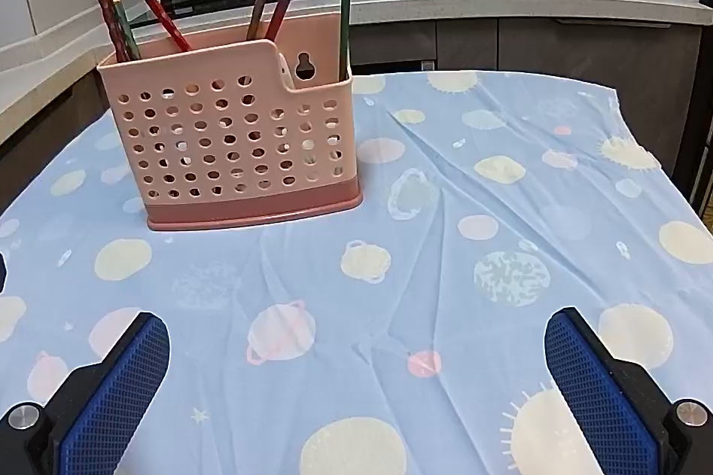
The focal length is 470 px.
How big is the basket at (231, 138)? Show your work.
Real size ≈ 16.0 cm
Opposite edges: (216, 28), (249, 224)
Apparent size = √((249 - 216)² + (224 - 28)²) = 199 px
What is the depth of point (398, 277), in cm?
30.4
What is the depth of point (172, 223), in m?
0.368
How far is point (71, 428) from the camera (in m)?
0.064
